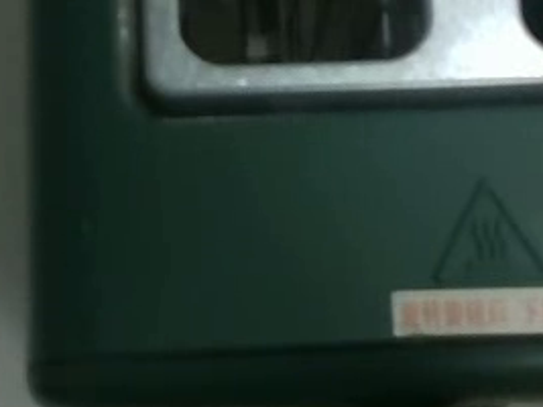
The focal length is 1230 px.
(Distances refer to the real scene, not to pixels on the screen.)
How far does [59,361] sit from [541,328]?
65 mm

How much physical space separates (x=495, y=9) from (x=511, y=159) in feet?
0.07

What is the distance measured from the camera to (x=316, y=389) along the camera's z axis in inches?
6.59

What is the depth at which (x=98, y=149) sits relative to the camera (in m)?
0.17

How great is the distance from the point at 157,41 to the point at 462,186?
47 mm

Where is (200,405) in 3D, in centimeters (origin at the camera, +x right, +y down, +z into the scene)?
(-1.0, 2.8, 16.7)

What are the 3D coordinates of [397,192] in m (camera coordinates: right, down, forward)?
(0.017, -0.001, 0.170)

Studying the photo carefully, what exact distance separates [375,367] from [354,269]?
0.045ft

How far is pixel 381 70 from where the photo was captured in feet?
0.58

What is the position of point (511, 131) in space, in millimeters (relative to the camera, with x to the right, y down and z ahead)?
(33, -10, 174)

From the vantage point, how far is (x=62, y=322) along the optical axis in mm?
163

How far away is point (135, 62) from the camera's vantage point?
17.2cm

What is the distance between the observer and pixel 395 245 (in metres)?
0.17

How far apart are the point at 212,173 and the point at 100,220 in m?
0.02

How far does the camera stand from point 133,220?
0.17 metres

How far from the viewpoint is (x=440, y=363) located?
0.550ft

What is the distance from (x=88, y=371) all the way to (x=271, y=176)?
0.120 feet

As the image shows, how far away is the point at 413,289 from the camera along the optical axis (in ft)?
0.55
